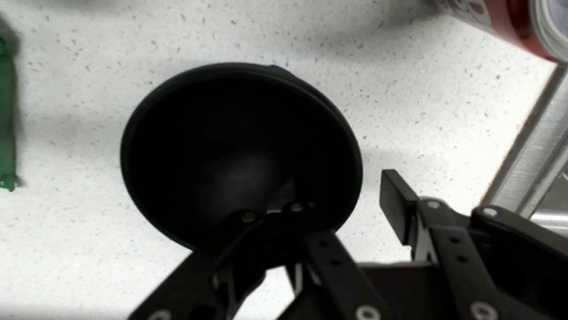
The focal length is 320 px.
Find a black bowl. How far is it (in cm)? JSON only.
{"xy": [239, 142], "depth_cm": 19.1}
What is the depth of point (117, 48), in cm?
18.9
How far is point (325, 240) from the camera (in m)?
0.097
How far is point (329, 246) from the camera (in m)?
0.094
